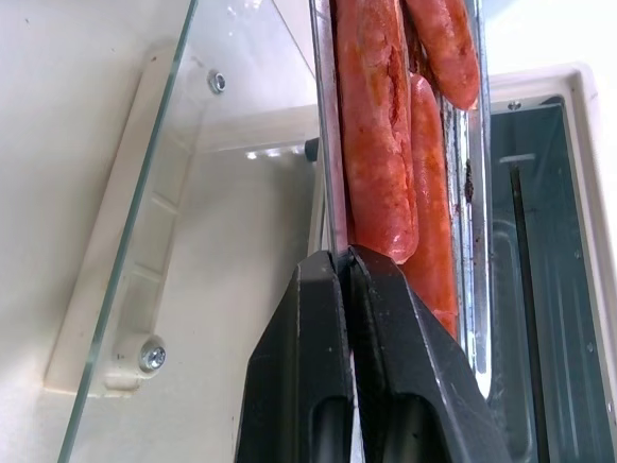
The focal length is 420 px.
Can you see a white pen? No
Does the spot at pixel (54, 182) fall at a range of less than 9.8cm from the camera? No
